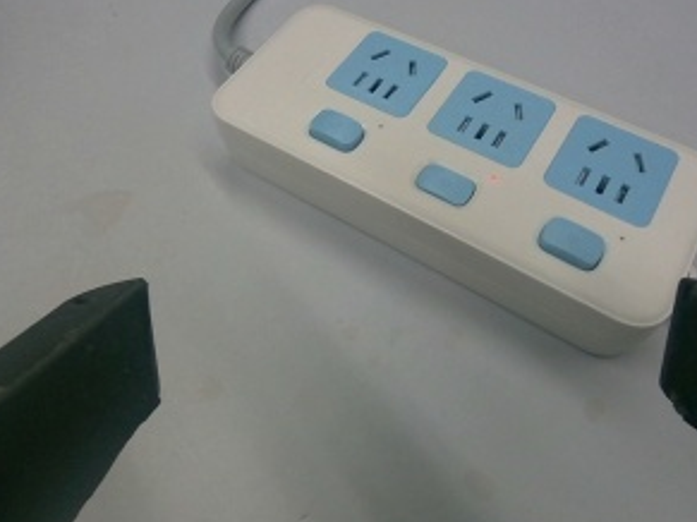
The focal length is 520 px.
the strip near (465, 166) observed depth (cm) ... 16.7
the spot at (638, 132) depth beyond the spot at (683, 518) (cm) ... 2.8
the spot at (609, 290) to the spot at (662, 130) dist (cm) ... 10.1
